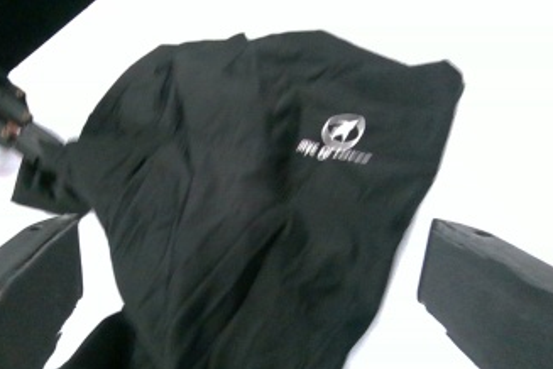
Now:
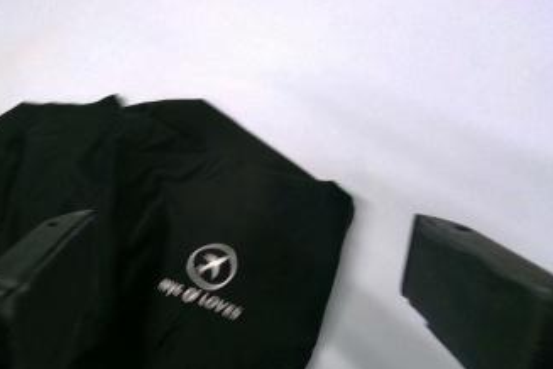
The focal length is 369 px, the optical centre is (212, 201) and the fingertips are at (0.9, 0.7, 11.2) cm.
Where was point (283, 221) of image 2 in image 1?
[401, 94]
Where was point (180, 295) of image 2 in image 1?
[315, 155]
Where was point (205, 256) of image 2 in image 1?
[337, 121]
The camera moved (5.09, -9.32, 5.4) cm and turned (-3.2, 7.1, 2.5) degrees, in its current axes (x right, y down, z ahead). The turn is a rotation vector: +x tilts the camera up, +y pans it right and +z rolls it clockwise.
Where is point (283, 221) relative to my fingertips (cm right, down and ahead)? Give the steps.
In image 1: (401, 94)
Lens distortion: small
Without the rotation = (401, 94) rotated by (3.2, -7.1, -2.5) degrees = (344, 71)
Disparity in y = 71 - 221 = -150 px
Pixels from centre = 71 - 201 = -130 px
Depth = (focal length · move down - pixels from centre · move ahead) / disparity = (369 · (-9.32) - (-130) · 5.4) / (-150) = (-3439.08 - (-702)) / (-150) = -2737.08 / (-150) = 18.2 cm
Right of the camera = (x - centre x) · depth / focal length = (283 - 212) · 18.2 / 369 = 3.5 cm
Down from the camera = (y - centre y) · depth / focal length = (221 - 201) · 18.2 / 369 = 1.0 cm
From the fingertips = (right, down, depth) - fingertips = (3.5, 1.0, 18.2) - (0.9, 0.7, 11.2) = (2.6, 0.3, 7.0) cm
Between the fingers? no
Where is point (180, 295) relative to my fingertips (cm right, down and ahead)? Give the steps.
In image 1: (315, 155)
Lens distortion: small
Without the rotation = (315, 155) rotated by (3.2, -7.1, -2.5) degrees = (265, 132)
Disparity in y = 132 - 295 = -163 px
Pixels from centre = 132 - 201 = -69 px
Depth = (focal length · move down - pixels from centre · move ahead) / disparity = (369 · (-9.32) - (-69) · 5.4) / (-163) = (-3439.08 - (-372.6)) / (-163) = -3066.48 / (-163) = 18.8 cm
Right of the camera = (x - centre x) · depth / focal length = (180 - 212) · 18.8 / 369 = -1.6 cm
Down from the camera = (y - centre y) · depth / focal length = (295 - 201) · 18.8 / 369 = 4.8 cm
From the fingertips = (right, down, depth) - fingertips = (-1.6, 4.8, 18.8) - (0.9, 0.7, 11.2) = (-2.5, 4.1, 7.6) cm
Between the fingers? no
